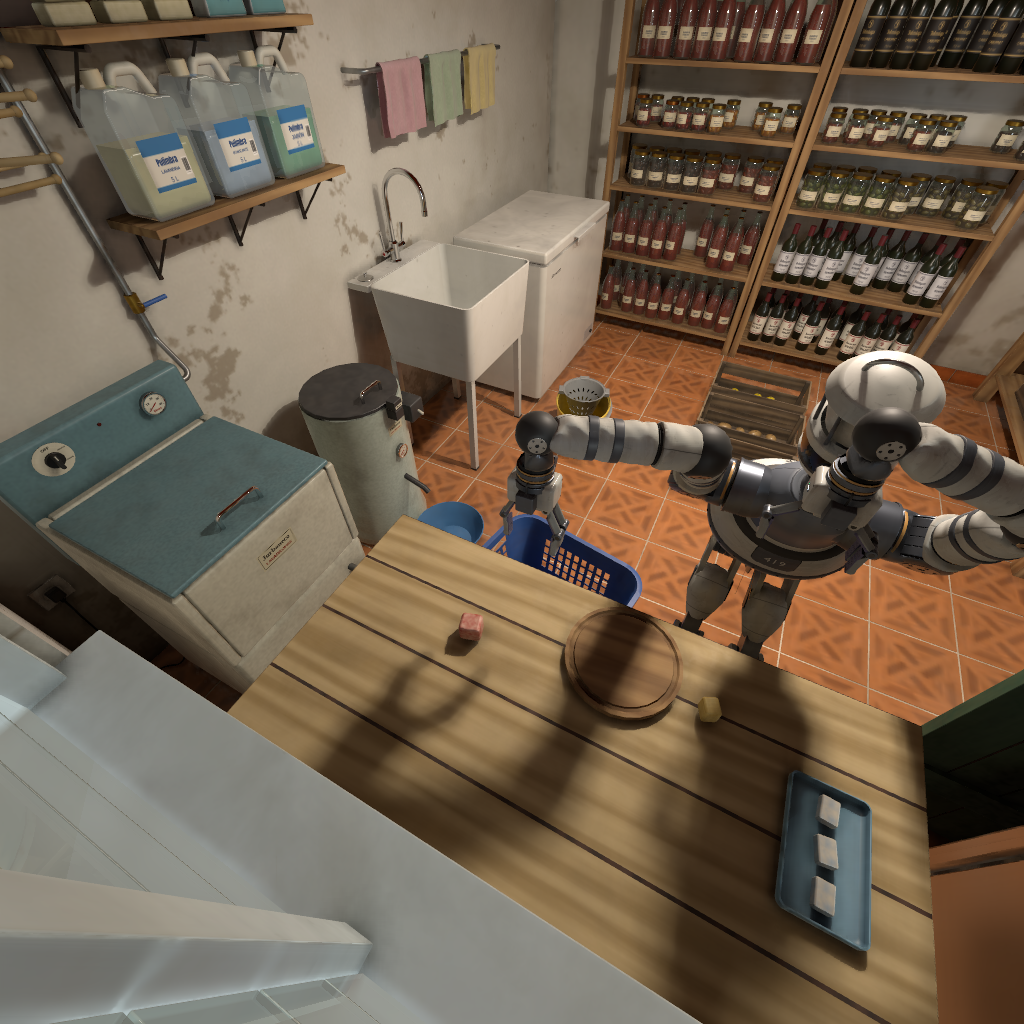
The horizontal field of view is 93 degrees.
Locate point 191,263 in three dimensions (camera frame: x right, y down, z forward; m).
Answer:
(-0.976, -0.757, 1.469)

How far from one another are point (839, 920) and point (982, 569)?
2.109 meters

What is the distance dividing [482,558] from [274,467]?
655 millimetres

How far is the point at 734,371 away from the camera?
287.6 cm

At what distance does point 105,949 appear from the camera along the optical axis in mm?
178

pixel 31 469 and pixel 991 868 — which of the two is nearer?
pixel 991 868

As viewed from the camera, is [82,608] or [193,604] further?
[82,608]

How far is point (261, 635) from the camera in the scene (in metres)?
1.337

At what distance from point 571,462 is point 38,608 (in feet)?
6.937

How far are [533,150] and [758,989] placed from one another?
3772mm

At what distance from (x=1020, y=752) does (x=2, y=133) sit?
8.553 feet

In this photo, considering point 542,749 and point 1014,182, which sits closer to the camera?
point 542,749

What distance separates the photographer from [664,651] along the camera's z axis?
3.137 ft

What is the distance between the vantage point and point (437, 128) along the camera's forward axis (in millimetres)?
2213

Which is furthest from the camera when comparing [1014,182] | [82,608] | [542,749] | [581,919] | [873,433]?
[1014,182]

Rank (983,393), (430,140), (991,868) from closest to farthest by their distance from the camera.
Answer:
(991,868), (430,140), (983,393)

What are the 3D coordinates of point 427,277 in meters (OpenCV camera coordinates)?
(-0.405, -1.124, 2.312)

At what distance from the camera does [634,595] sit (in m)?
1.681

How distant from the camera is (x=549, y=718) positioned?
88.7 cm

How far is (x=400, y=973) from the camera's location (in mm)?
498

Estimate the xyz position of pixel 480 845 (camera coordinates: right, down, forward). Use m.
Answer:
(-0.049, 0.524, 0.758)

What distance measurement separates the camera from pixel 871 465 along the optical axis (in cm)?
60.5

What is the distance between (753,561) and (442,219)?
2.290 meters
